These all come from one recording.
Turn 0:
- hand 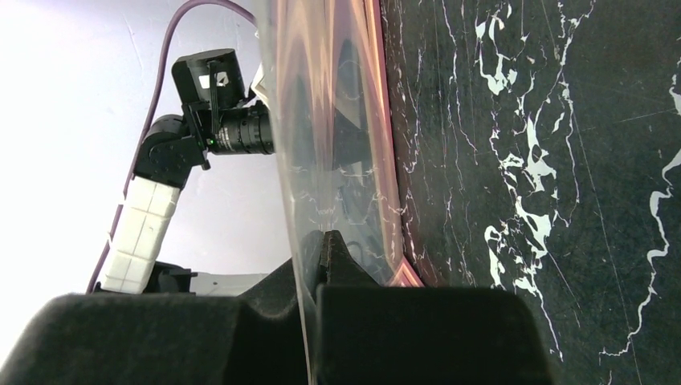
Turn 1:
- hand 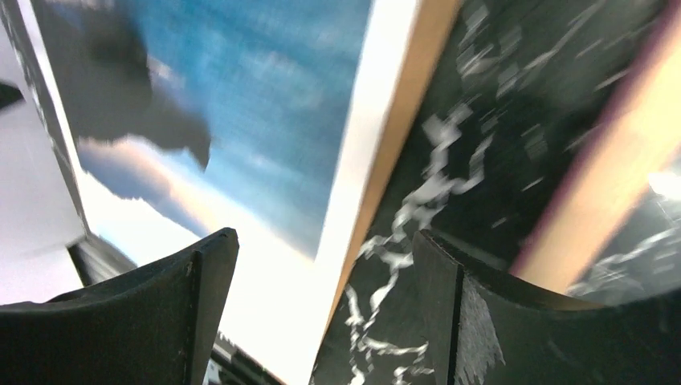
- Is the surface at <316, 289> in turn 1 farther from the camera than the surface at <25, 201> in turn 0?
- Nope
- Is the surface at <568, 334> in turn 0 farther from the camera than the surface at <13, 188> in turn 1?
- Nope
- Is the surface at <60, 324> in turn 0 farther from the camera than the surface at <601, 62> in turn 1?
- Nope
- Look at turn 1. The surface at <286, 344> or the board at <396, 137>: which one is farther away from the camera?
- The surface at <286, 344>
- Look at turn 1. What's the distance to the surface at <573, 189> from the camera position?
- 123 mm
